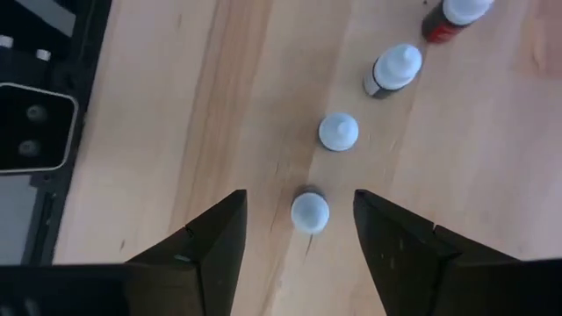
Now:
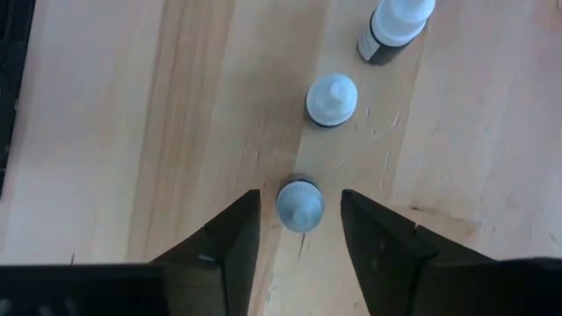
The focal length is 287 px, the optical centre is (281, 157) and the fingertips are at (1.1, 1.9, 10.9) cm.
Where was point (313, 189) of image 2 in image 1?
[321, 200]
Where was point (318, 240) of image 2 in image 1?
[324, 242]
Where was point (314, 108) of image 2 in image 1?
[325, 137]
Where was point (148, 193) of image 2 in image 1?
[186, 196]
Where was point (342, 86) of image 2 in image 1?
[347, 126]
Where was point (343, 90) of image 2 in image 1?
[347, 129]
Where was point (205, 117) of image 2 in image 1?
[234, 137]
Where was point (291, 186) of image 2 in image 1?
[304, 197]
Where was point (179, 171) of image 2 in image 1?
[211, 180]
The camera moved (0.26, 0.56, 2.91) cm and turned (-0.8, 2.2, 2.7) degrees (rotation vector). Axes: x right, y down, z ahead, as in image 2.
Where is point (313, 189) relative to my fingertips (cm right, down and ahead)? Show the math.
Same point in image 1: (321, 200)
Lens distortion: small
Without the rotation = (321, 200) rotated by (0.8, -2.2, -2.7) degrees = (312, 194)
Parallax in y = 194 - 189 = 5 px, too small to triangulate
Depth by eye ≈ 9.9 cm
Right of the camera = (x - centre x) * depth / focal length = (313 - 281) * 9.9 / 287 = 1.1 cm
Down from the camera = (y - centre y) * depth / focal length = (189 - 157) * 9.9 / 287 = 1.1 cm
From the fingertips = (right, down, depth) - fingertips = (1.1, 1.1, 9.9) - (1.1, 1.9, 10.9) = (0.0, -0.8, -1.0) cm
Would closing now pinch that exact spot? maybe
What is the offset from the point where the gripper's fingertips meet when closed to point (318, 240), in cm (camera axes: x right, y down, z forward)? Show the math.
Same point in image 1: (324, 242)
Lens distortion: small
Without the rotation = (324, 242) rotated by (0.8, -2.2, -2.7) degrees = (316, 235)
Parallax in y = 235 - 240 = -5 px, too small to triangulate
Depth by eye ≈ 13.4 cm
Right of the camera = (x - centre x) * depth / focal length = (318 - 281) * 13.4 / 287 = 1.7 cm
Down from the camera = (y - centre y) * depth / focal length = (240 - 157) * 13.4 / 287 = 3.9 cm
From the fingertips = (right, down, depth) - fingertips = (1.7, 3.9, 13.4) - (1.1, 1.9, 10.9) = (0.6, 2.0, 2.5) cm
Would closing now pinch that exact spot? no
